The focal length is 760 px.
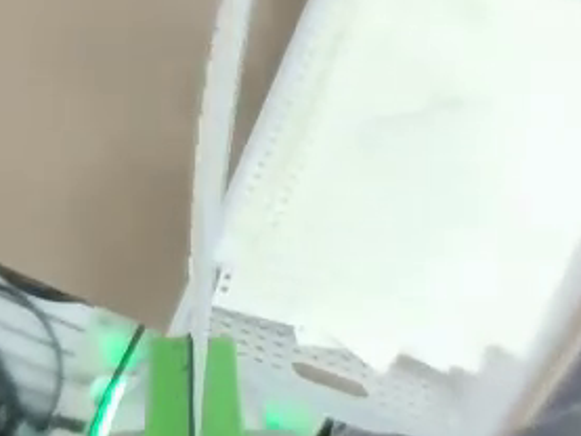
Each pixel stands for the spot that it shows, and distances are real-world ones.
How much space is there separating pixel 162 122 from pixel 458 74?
0.181m

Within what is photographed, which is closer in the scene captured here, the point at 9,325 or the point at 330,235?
the point at 330,235

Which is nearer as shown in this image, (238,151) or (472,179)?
(472,179)

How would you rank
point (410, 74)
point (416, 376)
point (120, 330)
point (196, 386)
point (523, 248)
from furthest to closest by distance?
1. point (120, 330)
2. point (416, 376)
3. point (523, 248)
4. point (410, 74)
5. point (196, 386)

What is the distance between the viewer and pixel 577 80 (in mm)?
415

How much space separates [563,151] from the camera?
429 millimetres

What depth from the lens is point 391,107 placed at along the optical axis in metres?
0.428

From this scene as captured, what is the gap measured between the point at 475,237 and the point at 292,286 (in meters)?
0.117

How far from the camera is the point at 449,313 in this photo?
0.483 metres

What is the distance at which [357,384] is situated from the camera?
18.47 inches

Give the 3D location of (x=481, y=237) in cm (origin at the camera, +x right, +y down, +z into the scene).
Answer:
(11.6, 1.2, 45.5)

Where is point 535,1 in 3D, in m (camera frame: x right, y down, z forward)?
(0.136, -0.119, 0.395)

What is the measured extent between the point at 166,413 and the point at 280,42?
35.2 cm

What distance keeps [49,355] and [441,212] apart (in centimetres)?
41.7

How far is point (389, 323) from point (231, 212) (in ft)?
0.418

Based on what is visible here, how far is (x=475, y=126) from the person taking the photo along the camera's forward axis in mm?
430

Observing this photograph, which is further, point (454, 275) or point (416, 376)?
point (416, 376)

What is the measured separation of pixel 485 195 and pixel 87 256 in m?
0.260

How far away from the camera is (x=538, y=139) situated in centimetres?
42.8

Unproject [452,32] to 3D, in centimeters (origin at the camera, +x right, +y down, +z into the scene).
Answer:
(9.0, -10.2, 40.8)

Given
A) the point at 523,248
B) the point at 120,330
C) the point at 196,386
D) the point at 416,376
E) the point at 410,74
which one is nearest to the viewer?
the point at 196,386

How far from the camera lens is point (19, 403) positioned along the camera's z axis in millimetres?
703

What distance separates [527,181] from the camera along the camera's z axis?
1.435 feet
